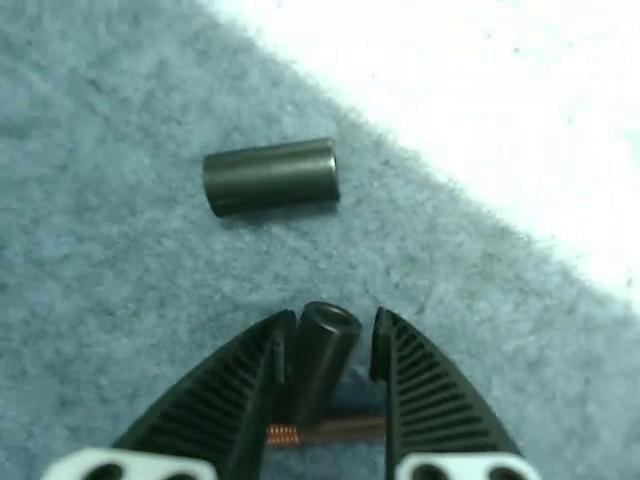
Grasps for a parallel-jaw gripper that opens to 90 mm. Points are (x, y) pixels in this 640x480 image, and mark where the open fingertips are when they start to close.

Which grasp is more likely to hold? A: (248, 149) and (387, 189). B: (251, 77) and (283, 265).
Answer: B

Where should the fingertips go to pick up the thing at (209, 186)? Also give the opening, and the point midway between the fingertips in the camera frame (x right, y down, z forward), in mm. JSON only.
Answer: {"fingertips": [[265, 101], [288, 243]], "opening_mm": 40, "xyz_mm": [-15, -18, 127]}

